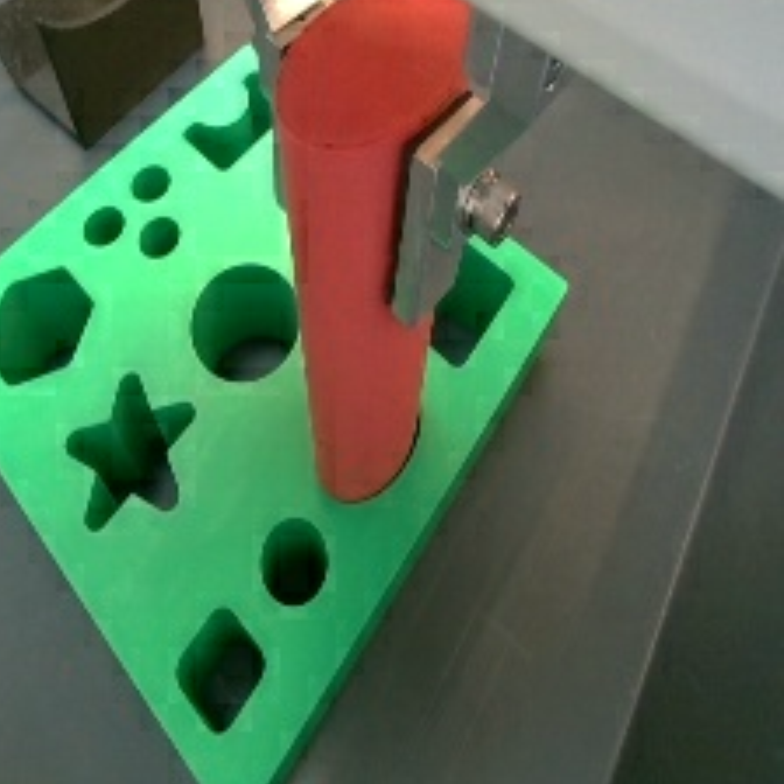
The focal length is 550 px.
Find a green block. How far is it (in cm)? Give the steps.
Pixel: (99, 362)
Edge pixels: (5, 257), (413, 552)
Apparent span = sqrt((413 - 5)**2 + (552 - 257)**2) = 503 px
Physical span ~ 23.1 cm
Distance from the camera = focal length * physical span / apparent span = 550 * 23.1 / 503 = 25.3 cm
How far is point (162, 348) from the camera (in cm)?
25.8
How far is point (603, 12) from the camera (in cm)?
6.9
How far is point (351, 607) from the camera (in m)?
0.21
